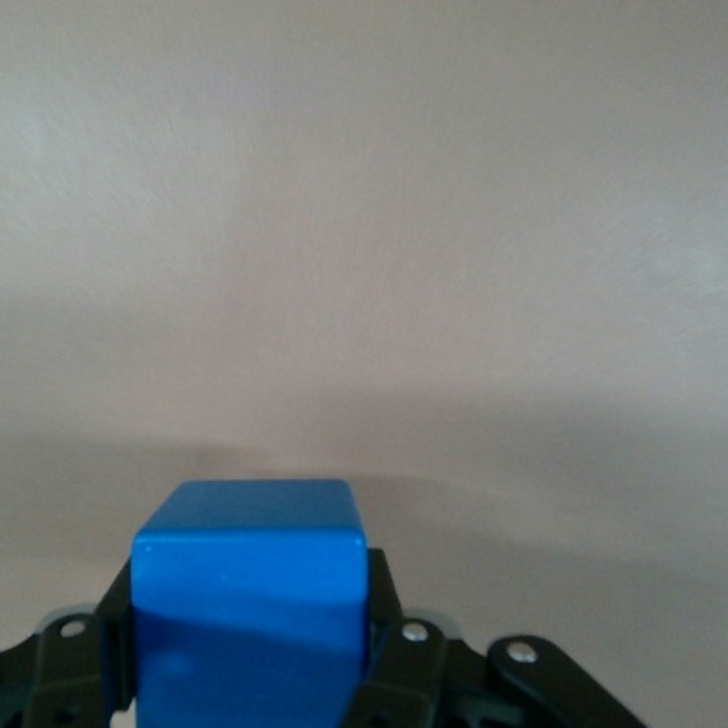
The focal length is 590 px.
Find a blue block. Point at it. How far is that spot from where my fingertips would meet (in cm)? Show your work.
Where the fingertips would meet: at (263, 580), depth: about 16.4 cm
Blue block: at (249, 587), depth: about 12.0 cm
Forward = object depth - fingertip depth = 12.0 - 16.4 = -4.4 cm
Right of the fingertips: about 0.0 cm
Down from the fingertips: about -1.4 cm
Distance = sqrt(forward^2 + right^2 + down^2) = sqrt((-4.4)^2 + 0.0^2 + (-1.4)^2) = 4.6 cm
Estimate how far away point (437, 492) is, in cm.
22.1
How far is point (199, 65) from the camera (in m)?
0.205
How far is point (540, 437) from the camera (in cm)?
21.7
